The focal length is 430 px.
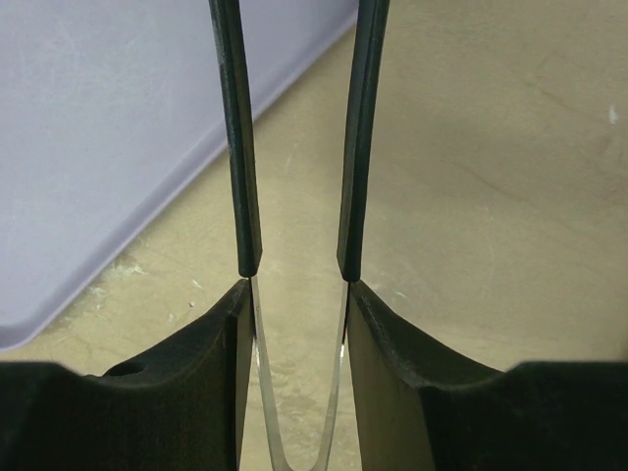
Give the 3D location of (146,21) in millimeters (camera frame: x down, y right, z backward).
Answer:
(-84, -65, -165)

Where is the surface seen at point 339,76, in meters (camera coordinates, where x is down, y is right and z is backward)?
(-0.066, 0.010, -0.178)

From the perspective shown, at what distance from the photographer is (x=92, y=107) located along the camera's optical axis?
177 mm

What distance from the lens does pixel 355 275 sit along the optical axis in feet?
0.465

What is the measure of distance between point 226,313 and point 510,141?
0.500 feet

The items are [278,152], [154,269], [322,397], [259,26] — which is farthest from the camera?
[322,397]

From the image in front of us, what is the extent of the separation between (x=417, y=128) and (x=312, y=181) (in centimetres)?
5.2

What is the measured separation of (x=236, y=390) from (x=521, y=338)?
0.188m

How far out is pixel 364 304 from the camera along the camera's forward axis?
11.4 cm

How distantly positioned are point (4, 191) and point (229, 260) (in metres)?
0.106

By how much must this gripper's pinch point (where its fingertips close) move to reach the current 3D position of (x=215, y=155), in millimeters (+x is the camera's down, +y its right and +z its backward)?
(-52, -38, -34)

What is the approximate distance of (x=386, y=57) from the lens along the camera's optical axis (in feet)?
0.578

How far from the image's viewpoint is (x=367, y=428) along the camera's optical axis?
0.317 feet

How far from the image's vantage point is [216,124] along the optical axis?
0.182m

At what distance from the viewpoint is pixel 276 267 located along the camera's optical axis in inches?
8.36

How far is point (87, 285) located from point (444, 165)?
18.3cm

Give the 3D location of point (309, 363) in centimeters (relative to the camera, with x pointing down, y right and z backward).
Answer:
(7.1, -0.3, -23.6)

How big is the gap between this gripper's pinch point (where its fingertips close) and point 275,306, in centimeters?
7.6

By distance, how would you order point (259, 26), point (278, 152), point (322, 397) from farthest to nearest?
point (322, 397) > point (278, 152) > point (259, 26)

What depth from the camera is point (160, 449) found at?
56 mm

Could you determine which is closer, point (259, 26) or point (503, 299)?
point (259, 26)

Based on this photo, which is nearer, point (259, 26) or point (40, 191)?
point (259, 26)

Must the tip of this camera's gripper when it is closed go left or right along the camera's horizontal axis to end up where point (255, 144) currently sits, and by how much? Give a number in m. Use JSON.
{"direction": "left", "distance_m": 0.021}

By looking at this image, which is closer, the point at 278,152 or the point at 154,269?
the point at 278,152

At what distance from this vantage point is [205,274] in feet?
0.697

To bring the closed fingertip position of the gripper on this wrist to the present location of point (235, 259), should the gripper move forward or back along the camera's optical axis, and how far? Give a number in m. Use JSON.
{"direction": "forward", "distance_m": 0.060}

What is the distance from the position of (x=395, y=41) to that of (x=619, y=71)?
3.80 inches
